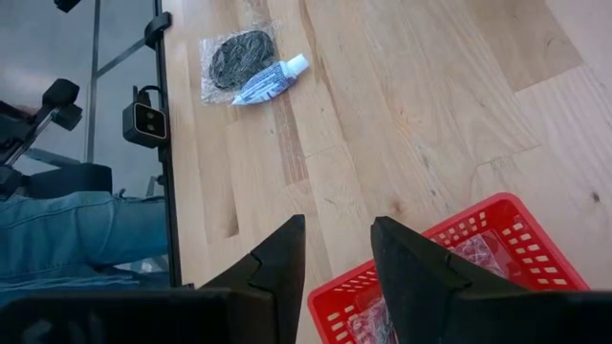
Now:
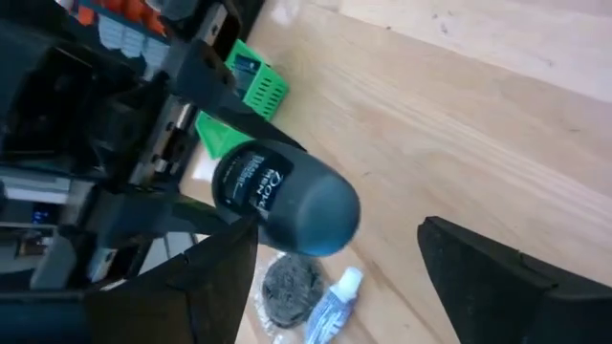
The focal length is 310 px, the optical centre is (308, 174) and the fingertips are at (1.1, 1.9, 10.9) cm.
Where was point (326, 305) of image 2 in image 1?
[270, 72]
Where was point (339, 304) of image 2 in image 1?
[281, 76]
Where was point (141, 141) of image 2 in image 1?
out of view
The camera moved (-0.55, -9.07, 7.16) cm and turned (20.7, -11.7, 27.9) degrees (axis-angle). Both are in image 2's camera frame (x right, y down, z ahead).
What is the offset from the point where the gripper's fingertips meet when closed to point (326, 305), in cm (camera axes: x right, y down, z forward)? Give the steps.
Match in image 1: (270, 72)
Lens distortion: small
Without the rotation = (270, 72) rotated by (-20.7, 11.7, -27.9) degrees = (317, 197)
Shift in y = 197 - 305 = -108 px
Pixels from centre = 197 - 174 = 23 px
Depth = (focal length × move down - pixels from centre × move ahead) / shift = (310 × (-9.07) - 23 × 7.16) / (-108) = (-2811.7 - 164.68) / (-108) = -2976.38 / (-108) = 27.6 cm
Right of the camera = (x - centre x) × depth / focal length = (326 - 308) × 27.6 / 310 = 1.6 cm
Down from the camera = (y - centre y) × depth / focal length = (305 - 174) × 27.6 / 310 = 11.7 cm
From the fingertips = (right, down, depth) - fingertips = (1.6, 11.7, 27.6) - (1.1, 1.9, 10.9) = (0.5, 9.8, 16.7) cm
If I closed now, would that point be between the fingertips? no
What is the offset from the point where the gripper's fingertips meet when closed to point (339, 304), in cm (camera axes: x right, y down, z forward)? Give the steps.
Match in image 1: (281, 76)
Lens distortion: small
Without the rotation = (281, 76) rotated by (-20.7, 11.7, -27.9) degrees = (328, 195)
Shift in y = 195 - 304 = -109 px
Pixels from centre = 195 - 174 = 21 px
Depth = (focal length × move down - pixels from centre × move ahead) / shift = (310 × (-9.07) - 21 × 7.16) / (-109) = (-2811.7 - 150.36) / (-109) = -2962.06 / (-109) = 27.2 cm
Right of the camera = (x - centre x) × depth / focal length = (339 - 308) × 27.2 / 310 = 2.7 cm
Down from the camera = (y - centre y) × depth / focal length = (304 - 174) × 27.2 / 310 = 11.4 cm
From the fingertips = (right, down, depth) - fingertips = (2.7, 11.4, 27.2) - (1.1, 1.9, 10.9) = (1.6, 9.5, 16.3) cm
If I closed now, would that point be between the fingertips? no
